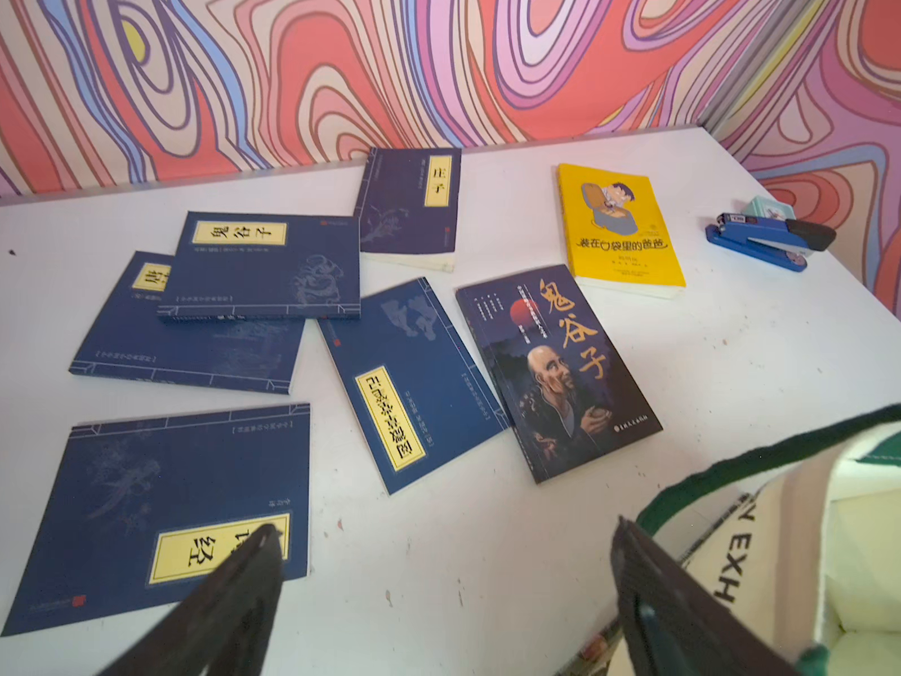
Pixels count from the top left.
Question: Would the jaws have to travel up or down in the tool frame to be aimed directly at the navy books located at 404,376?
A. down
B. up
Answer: A

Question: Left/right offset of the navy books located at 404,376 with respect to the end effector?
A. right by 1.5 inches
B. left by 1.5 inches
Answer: B

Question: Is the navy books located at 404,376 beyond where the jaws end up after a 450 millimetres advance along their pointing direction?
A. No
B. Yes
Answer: A

